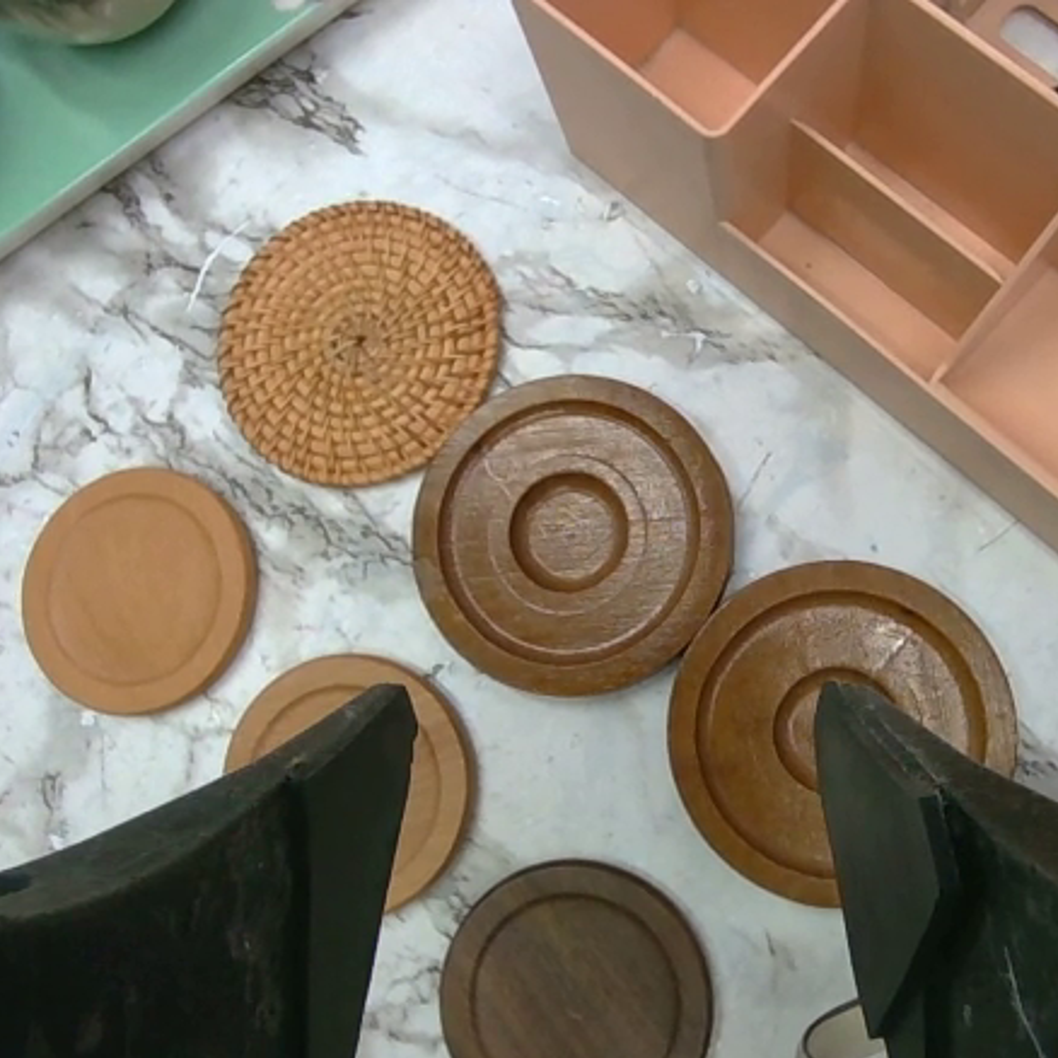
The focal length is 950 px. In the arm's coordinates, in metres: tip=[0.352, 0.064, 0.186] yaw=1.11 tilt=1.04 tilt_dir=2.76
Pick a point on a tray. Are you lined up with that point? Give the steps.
Tray: pixel (54, 119)
Where the gripper would land if lowered vertically: (690, 714)
Offset right in the picture ≈ -0.248 m
Offset up in the picture ≈ 0.233 m
Picture right, in the arm's axes = (cos(yaw), sin(yaw)) = (cos(1.11), sin(1.11)) = (0.445, 0.896)
Picture up, in the arm's axes = (-sin(yaw), cos(yaw)) = (-0.896, 0.445)
Move = offset right × picture right + offset up × picture up = -0.248 × (0.445, 0.896) + 0.233 × (-0.896, 0.445) = (-0.319, -0.119) m
Target = tip + move = (0.352, 0.064) + (-0.319, -0.119) = (0.033, -0.055) m
Distance to move = √((-0.319)² + (-0.119)²) = 0.340 m
Lined up (within 0.02 m)? 0.340 ≥ 0.02, so no
